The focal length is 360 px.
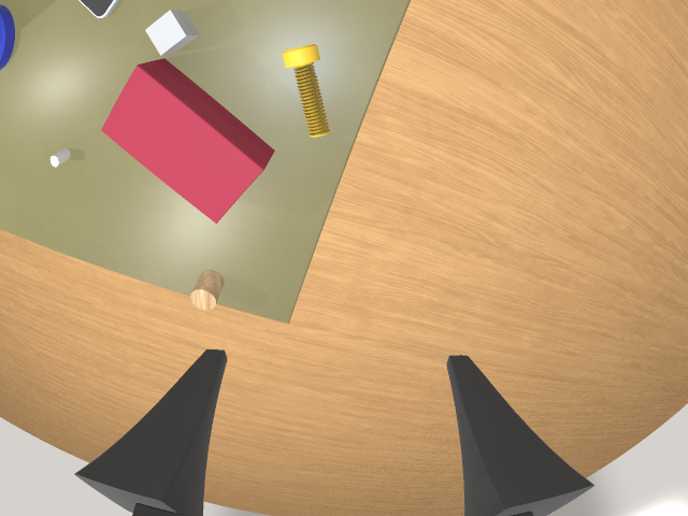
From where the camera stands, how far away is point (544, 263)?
125.1 cm

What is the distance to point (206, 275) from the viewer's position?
41.6 cm

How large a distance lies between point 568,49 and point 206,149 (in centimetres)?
107.7

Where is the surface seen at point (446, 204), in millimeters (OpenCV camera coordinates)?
(333, -173, 1115)

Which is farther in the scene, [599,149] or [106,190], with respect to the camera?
[599,149]

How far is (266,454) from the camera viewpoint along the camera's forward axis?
2255 millimetres

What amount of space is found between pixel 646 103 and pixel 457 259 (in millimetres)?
938

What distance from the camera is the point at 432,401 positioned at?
5.896ft

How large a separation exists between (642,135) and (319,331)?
150.0cm

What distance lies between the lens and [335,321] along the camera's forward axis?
1427mm

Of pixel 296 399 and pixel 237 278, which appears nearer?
pixel 237 278

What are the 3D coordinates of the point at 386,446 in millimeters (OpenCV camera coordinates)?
(283, 1259, 2139)

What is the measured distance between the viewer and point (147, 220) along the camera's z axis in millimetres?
384

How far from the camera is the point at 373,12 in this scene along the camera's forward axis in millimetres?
260

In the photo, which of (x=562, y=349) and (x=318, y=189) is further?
(x=562, y=349)

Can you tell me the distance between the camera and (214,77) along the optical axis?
29.3cm

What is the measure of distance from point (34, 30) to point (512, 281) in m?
1.51
